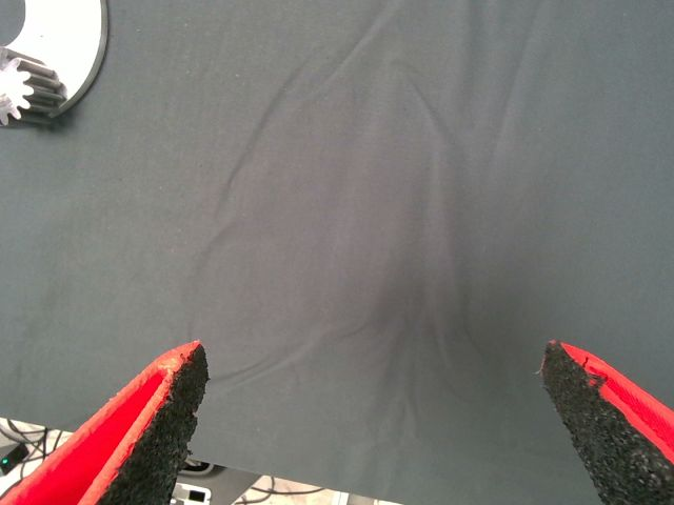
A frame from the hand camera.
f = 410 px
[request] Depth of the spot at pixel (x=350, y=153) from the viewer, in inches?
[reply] 10.3
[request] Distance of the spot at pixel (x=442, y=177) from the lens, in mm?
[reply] 265
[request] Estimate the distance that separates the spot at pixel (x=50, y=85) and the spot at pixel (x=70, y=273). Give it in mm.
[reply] 119
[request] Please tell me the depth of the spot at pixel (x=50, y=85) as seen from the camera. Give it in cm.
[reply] 24.3
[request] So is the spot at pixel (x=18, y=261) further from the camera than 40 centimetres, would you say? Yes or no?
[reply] no
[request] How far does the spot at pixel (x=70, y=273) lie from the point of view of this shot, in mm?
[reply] 274
